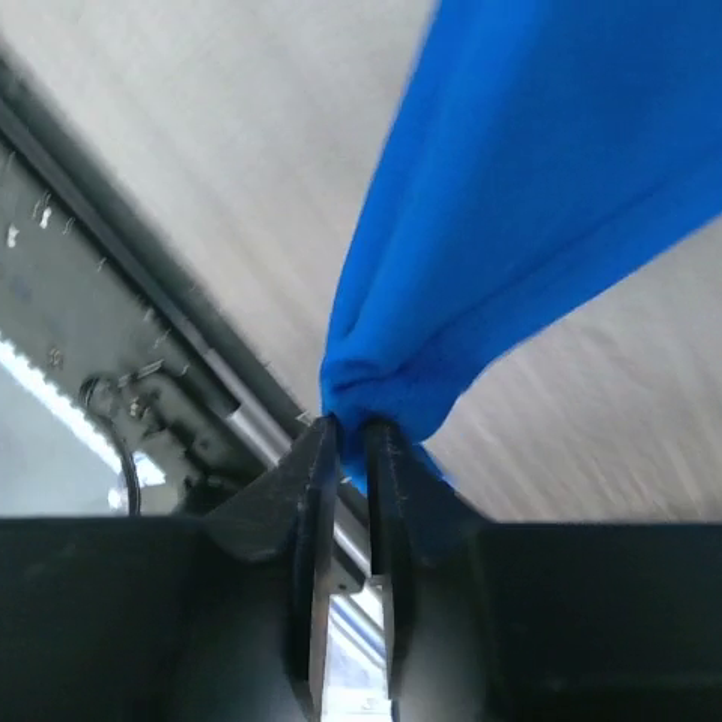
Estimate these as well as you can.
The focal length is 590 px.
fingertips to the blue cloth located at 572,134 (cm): 11
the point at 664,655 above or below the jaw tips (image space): below
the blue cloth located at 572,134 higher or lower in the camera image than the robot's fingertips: higher
